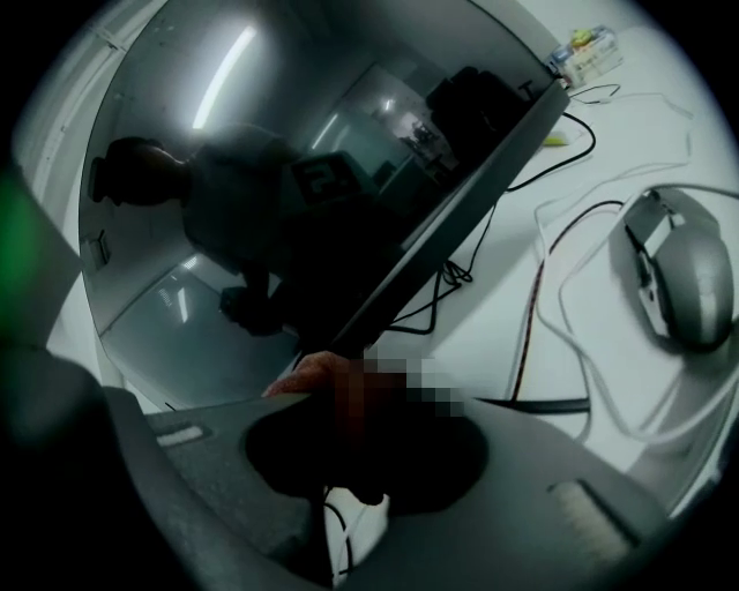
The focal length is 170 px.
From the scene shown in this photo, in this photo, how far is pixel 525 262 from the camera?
0.14 meters

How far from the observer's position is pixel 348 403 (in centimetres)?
8.4

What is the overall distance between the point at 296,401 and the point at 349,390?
0.097ft

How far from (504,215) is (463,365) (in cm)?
22.7

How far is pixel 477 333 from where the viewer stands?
0.15 m

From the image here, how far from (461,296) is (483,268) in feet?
0.15

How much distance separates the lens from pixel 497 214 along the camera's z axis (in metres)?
0.23

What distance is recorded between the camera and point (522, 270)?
0.14m

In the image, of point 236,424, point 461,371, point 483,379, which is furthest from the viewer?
point 461,371

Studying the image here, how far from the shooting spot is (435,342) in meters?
0.19

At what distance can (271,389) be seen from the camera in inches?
3.31

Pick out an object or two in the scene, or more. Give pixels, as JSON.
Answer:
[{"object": "grey mouse", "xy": [682, 284]}]

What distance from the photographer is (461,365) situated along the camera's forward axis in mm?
147

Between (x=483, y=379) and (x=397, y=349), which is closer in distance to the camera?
(x=483, y=379)

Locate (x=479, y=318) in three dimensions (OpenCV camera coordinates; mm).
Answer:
(111, 24, 160)

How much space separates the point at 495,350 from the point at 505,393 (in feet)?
0.12

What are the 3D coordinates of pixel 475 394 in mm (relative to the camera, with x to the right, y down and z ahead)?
(85, 81, 118)
